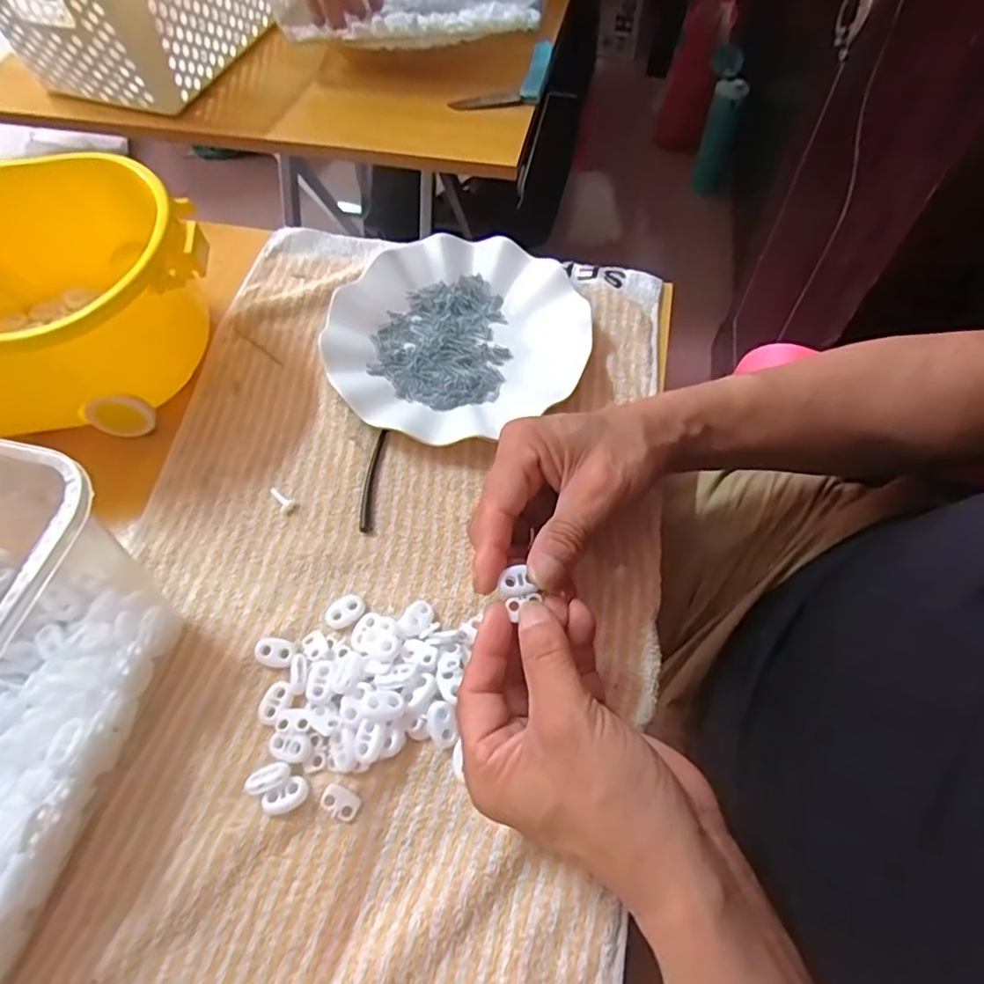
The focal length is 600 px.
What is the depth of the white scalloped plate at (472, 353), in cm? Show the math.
Endpoints: (319, 336), (593, 336)
Physical size ≈ 19.8 cm
Apparent size = 593 - 319 = 274 px
Distance from the camera = focal length × physical size / apparent size = 600 × 19.8 / 274 = 43.4 cm
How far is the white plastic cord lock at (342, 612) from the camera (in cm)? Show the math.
Endpoints: (328, 626), (361, 597)
Physical size ≈ 2.5 cm
Apparent size = √((361 - 328)² + (626 - 597)²) = 44 px
Distance from the camera = focal length × physical size / apparent size = 600 × 2.5 / 44 = 34.1 cm
